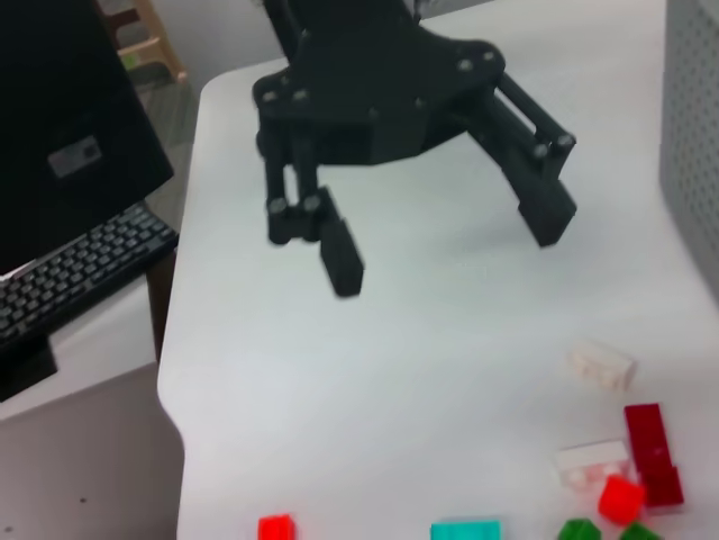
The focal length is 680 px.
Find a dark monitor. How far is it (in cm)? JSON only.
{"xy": [56, 125], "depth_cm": 64.6}
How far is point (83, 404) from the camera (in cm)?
71.7
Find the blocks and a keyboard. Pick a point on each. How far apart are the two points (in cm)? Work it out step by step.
Blocks: pixel (645, 444), depth ≈ 30.9 cm
Keyboard: pixel (78, 277), depth ≈ 78.8 cm
Gap across the image ≈ 46.3 cm
Depth gap = 78.8 - 30.9 = 47.9 cm
Straight-line distance = sqrt(gap across the image^2 + depth gap^2) = sqrt(46.3^2 + 47.9^2) = 66.6 cm
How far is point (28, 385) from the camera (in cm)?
71.8
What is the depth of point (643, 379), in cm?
34.3
